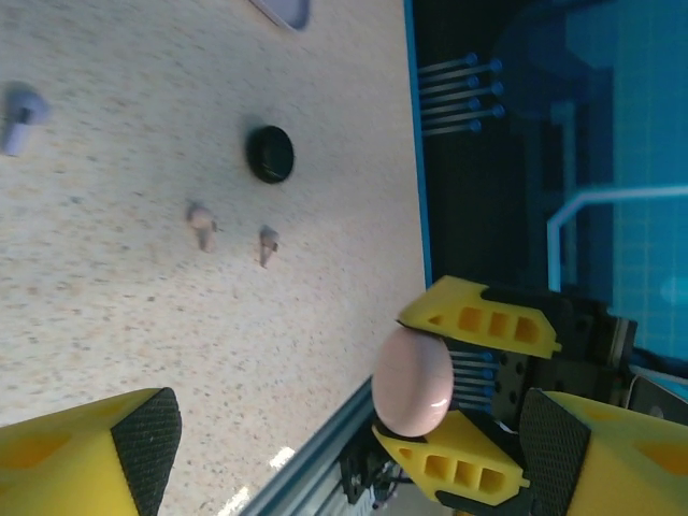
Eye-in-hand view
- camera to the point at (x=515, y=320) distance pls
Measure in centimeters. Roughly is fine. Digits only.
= 18
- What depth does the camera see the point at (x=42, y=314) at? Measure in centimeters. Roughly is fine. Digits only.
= 21
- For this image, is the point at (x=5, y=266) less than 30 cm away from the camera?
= yep
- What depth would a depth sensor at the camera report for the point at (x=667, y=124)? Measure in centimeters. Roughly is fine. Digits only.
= 60
